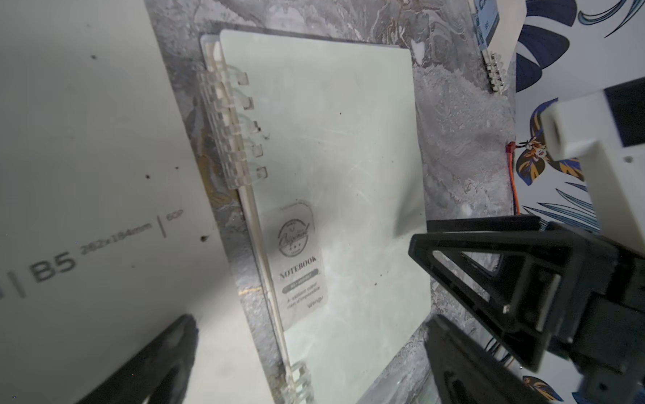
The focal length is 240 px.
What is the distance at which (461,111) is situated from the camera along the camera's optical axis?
26.0 cm

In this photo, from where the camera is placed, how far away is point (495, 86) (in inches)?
12.29

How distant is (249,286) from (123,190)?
0.213 feet

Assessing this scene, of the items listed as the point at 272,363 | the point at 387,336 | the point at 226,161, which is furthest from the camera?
the point at 387,336

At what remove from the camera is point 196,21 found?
0.092 metres

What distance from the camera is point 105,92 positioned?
0.253 feet

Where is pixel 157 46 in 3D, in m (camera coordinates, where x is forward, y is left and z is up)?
(0.085, 0.061, 0.054)

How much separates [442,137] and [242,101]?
0.655ft

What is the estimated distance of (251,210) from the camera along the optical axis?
0.115 meters

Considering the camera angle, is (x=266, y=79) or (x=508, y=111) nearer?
(x=266, y=79)

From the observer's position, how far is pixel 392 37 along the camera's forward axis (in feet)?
0.574

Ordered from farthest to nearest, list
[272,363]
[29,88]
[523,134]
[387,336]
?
[523,134]
[387,336]
[272,363]
[29,88]

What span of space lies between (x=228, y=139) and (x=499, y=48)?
14.48 inches

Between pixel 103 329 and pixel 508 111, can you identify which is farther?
pixel 508 111

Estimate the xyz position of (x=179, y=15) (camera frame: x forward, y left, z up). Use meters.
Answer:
(0.089, 0.055, 0.067)

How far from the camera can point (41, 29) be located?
6.6cm

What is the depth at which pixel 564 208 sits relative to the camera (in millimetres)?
437

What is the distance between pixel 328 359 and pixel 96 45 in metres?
0.181

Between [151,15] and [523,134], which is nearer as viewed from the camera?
[151,15]

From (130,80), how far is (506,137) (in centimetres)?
44.4

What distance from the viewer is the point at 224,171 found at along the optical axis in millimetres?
105

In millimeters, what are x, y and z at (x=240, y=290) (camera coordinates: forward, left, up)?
(115, 39, -39)

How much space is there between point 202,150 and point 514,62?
45.7cm
